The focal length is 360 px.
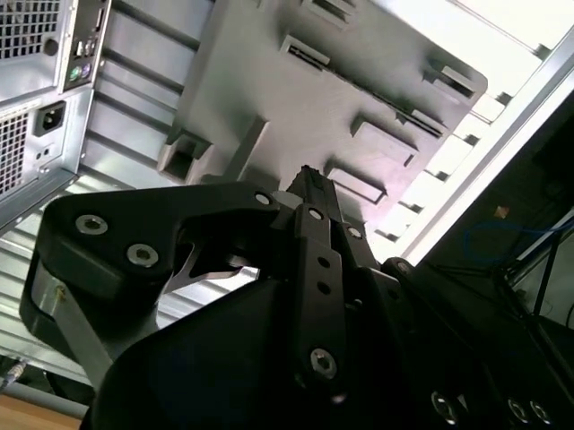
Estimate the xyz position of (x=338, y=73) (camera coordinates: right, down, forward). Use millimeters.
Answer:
(42, -111, 283)

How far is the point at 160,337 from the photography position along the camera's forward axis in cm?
6.4

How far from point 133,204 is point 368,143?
0.246 meters

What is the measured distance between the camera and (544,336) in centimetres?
102.4

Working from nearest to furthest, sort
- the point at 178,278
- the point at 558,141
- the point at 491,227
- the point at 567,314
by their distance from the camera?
the point at 178,278
the point at 558,141
the point at 491,227
the point at 567,314

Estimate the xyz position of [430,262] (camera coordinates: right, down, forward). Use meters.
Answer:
(0.536, 0.189, 1.316)

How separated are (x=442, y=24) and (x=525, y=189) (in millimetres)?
1105

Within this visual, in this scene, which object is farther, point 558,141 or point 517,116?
point 558,141

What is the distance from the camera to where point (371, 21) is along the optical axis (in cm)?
26.2

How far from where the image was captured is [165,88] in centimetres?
30.7

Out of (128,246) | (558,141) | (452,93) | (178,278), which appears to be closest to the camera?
(128,246)

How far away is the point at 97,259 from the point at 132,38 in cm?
27.9

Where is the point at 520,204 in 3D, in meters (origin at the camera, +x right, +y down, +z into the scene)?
(0.784, -0.025, 1.175)

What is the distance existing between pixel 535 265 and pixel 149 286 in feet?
4.626

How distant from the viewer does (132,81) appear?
30.6 centimetres

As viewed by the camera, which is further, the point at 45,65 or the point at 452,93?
the point at 452,93

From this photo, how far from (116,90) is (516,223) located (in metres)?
1.312

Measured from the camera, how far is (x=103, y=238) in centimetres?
7.5

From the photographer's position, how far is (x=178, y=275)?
0.323 ft

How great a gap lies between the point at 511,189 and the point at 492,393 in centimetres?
127.8

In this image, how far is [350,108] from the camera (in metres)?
0.296

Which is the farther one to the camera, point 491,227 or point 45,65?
point 491,227

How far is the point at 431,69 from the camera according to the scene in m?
0.277
